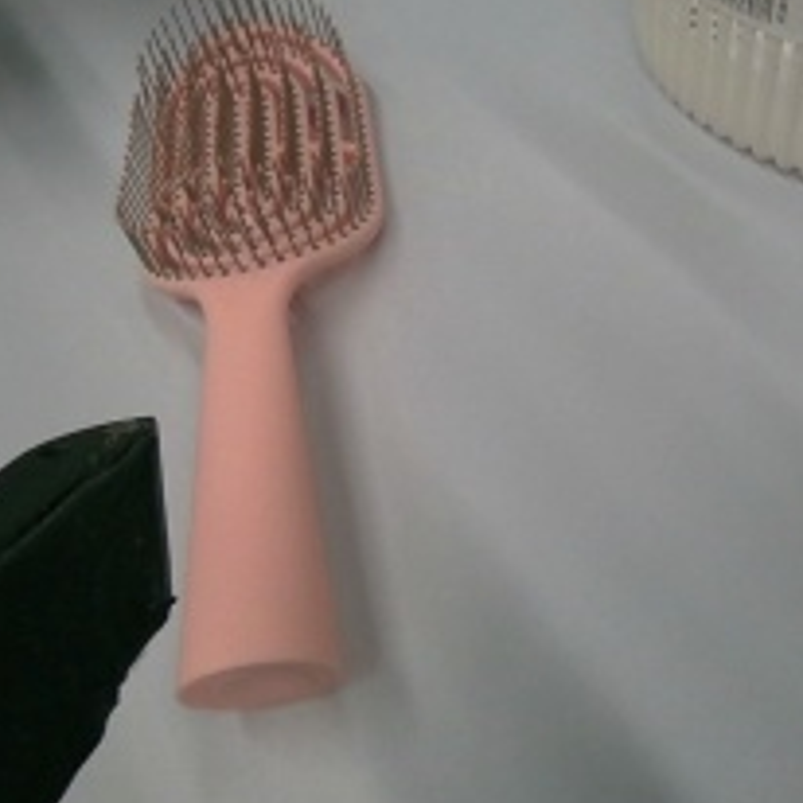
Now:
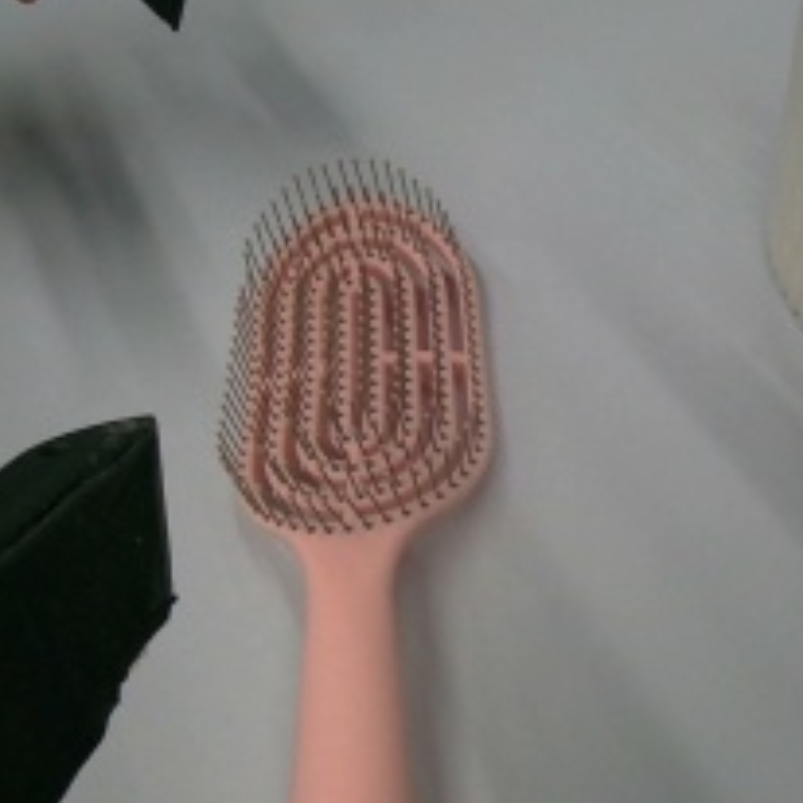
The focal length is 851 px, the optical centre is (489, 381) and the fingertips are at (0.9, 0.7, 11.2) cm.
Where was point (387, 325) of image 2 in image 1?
[278, 123]
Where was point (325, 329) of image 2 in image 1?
[220, 130]
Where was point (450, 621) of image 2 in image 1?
[347, 361]
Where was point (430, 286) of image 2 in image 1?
[319, 91]
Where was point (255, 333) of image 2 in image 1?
[153, 138]
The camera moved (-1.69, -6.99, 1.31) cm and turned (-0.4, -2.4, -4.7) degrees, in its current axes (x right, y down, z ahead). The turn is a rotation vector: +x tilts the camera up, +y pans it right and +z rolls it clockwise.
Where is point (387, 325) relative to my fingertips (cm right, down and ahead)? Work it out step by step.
Match in image 1: (278, 123)
Lens distortion: small
Without the rotation = (278, 123) rotated by (0.4, 2.4, 4.7) degrees = (337, 104)
Disparity in y = 104 - 325 = -221 px
Pixels from centre = 104 - 381 = -277 px
Depth = (focal length * move down - pixels from centre * move ahead) / disparity = (851 * (-6.99) - (-277) * 1.31) / (-221) = (-5948.49 - (-362.87)) / (-221) = -5585.62 / (-221) = 25.3 cm
Right of the camera = (x - centre x) * depth / focal length = (387 - 489) * 25.3 / 851 = -3.0 cm
Down from the camera = (y - centre y) * depth / focal length = (325 - 381) * 25.3 / 851 = -1.7 cm
From the fingertips = (right, down, depth) - fingertips = (-3.0, -1.7, 25.3) - (0.9, 0.7, 11.2) = (-3.9, -2.4, 14.1) cm
Is that point where the fingertips would close? no
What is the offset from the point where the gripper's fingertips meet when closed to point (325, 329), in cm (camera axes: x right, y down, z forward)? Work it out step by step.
Match in image 1: (220, 130)
Lens distortion: small
Without the rotation = (220, 130) rotated by (0.4, 2.4, 4.7) degrees = (280, 107)
Disparity in y = 107 - 329 = -222 px
Pixels from centre = 107 - 381 = -274 px
Depth = (focal length * move down - pixels from centre * move ahead) / disparity = (851 * (-6.99) - (-274) * 1.31) / (-222) = (-5948.49 - (-358.94)) / (-222) = -5589.55 / (-222) = 25.2 cm
Right of the camera = (x - centre x) * depth / focal length = (325 - 489) * 25.2 / 851 = -4.9 cm
Down from the camera = (y - centre y) * depth / focal length = (329 - 381) * 25.2 / 851 = -1.5 cm
From the fingertips = (right, down, depth) - fingertips = (-4.9, -1.5, 25.2) - (0.9, 0.7, 11.2) = (-5.8, -2.2, 14.0) cm
Is that point where the fingertips would close? no
